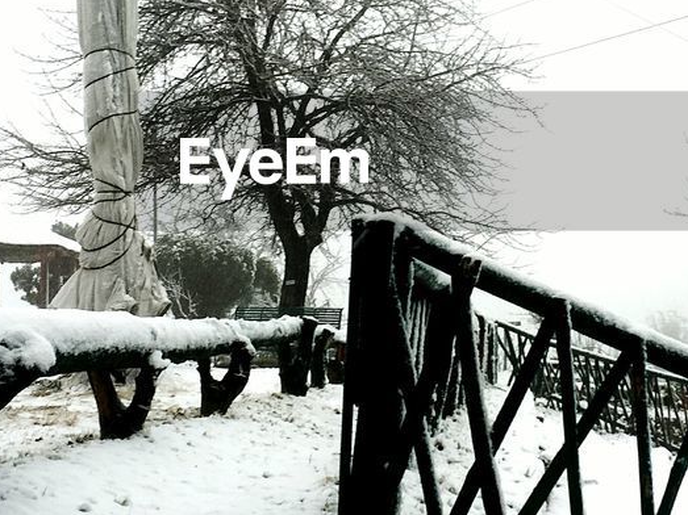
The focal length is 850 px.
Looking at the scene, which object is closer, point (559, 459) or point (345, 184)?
point (559, 459)

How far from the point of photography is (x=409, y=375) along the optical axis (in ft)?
9.71

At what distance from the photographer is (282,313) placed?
13.9m

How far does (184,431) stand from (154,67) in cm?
845

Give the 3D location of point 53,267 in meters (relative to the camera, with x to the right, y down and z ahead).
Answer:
(-9.04, 0.20, 27.10)

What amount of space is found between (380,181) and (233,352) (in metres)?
6.97

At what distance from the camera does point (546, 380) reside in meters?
12.6

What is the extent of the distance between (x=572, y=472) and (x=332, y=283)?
3045cm

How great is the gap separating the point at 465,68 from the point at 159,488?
9.65 m

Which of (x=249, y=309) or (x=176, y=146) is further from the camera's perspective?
(x=249, y=309)

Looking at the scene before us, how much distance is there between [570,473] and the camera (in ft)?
8.95

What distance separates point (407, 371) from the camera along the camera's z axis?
2964 mm

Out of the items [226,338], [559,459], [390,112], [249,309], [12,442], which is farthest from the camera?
[249,309]

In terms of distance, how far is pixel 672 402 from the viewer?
11.8 meters

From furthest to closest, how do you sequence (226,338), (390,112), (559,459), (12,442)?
(390,112), (226,338), (12,442), (559,459)

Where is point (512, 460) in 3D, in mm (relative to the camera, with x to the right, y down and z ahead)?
(882, 1040, 4516)

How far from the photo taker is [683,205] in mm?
18839

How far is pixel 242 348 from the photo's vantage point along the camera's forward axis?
6.16 metres

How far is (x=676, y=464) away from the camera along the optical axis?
115 inches

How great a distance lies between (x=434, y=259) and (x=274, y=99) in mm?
9520

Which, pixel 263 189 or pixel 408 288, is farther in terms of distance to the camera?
pixel 263 189

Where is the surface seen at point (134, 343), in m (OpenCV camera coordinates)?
(-1.03, 0.41, 4.34)

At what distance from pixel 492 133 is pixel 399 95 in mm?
2878
